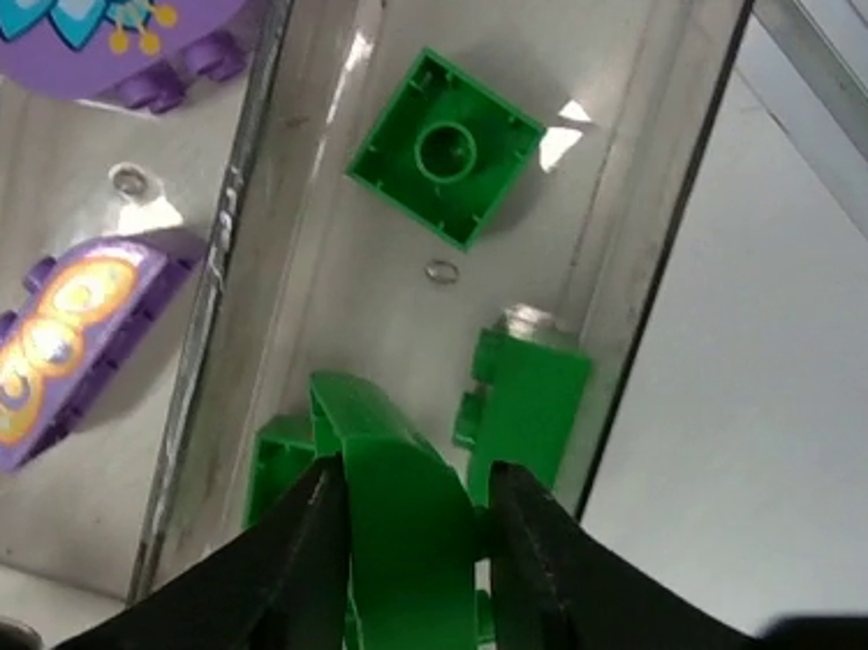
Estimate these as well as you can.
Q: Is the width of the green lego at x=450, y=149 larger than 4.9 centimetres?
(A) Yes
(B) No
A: B
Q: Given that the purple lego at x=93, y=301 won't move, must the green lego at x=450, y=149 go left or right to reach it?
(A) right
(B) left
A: B
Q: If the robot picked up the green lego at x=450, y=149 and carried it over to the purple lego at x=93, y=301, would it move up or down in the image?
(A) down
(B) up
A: A
